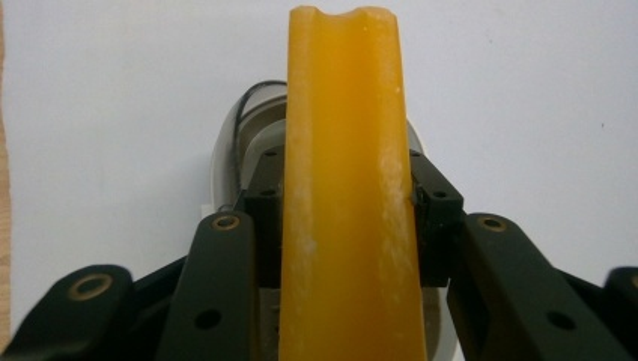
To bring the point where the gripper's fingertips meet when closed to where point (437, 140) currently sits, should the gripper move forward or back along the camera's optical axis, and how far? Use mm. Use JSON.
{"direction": "forward", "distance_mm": 93}

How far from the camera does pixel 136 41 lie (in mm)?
179

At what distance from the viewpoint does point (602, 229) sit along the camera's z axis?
206mm

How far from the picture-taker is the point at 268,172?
0.309 ft

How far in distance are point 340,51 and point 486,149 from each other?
0.499 feet

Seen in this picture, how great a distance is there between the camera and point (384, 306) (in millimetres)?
72

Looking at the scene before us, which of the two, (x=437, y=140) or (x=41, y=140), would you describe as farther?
(x=437, y=140)

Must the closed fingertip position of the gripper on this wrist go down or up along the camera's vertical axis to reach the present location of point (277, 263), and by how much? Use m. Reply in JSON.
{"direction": "down", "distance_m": 0.026}

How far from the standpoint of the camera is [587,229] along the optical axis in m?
0.20

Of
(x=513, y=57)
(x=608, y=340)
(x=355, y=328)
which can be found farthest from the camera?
(x=513, y=57)

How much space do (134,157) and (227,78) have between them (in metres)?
0.07

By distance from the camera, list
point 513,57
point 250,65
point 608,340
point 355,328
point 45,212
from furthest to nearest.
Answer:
point 513,57 → point 250,65 → point 45,212 → point 355,328 → point 608,340

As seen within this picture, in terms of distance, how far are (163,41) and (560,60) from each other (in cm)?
27.0

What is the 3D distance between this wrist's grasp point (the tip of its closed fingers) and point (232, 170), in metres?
0.04

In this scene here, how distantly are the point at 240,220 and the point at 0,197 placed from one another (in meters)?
0.14

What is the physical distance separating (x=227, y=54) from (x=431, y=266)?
164mm

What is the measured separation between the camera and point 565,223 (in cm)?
20.3

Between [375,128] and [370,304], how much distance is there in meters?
0.04

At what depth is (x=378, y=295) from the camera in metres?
0.07

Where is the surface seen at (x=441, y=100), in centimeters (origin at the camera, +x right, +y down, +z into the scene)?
(7.8, -5.2, 20.8)

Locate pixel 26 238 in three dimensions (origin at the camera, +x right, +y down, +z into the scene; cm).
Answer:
(-13.1, 2.6, 14.5)

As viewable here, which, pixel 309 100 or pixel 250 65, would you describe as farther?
pixel 250 65

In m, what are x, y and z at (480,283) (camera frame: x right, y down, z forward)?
(0.032, 0.021, 0.065)

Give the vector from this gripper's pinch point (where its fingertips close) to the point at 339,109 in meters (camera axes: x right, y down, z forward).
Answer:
(0.001, -0.014, -0.022)

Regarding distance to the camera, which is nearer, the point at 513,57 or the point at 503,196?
the point at 503,196

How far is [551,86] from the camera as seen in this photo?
229 millimetres

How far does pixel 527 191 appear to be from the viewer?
20.3cm
